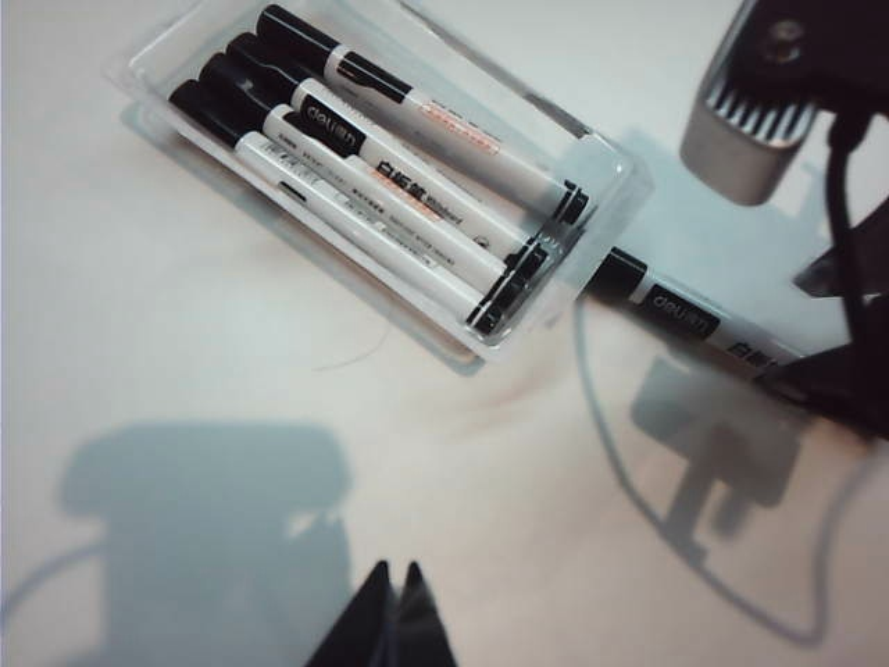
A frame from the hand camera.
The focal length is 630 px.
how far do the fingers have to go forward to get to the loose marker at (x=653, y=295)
15.2 cm
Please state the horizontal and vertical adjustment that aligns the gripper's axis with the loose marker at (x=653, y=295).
right 8.2 cm / down 2.3 cm
